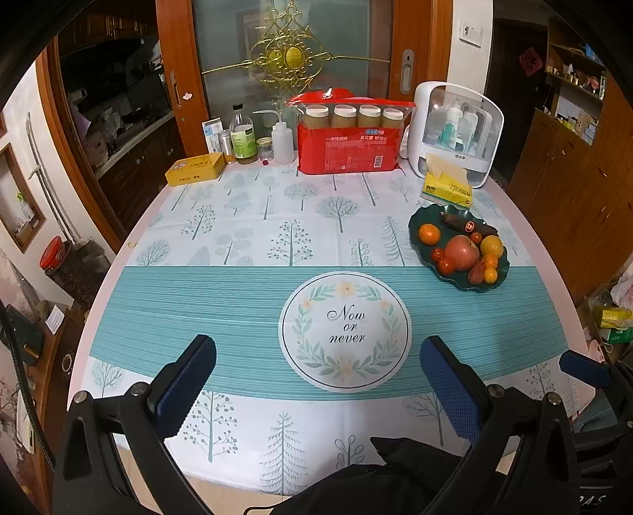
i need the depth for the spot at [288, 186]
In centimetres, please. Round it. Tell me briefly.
Somewhere near 60 cm.

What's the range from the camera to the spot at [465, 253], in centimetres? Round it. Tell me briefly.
The spot at [465, 253] sits about 37 cm away.

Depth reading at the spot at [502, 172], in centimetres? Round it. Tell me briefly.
The depth is 187 cm.

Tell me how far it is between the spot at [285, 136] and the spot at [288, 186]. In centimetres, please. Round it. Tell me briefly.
Around 16 cm, point to point.

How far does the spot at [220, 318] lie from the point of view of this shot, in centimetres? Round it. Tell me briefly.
It's 37 cm away.

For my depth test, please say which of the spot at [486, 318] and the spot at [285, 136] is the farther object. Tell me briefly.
The spot at [285, 136] sits farther back.

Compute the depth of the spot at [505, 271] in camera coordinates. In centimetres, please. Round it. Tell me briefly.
It's about 38 cm away.

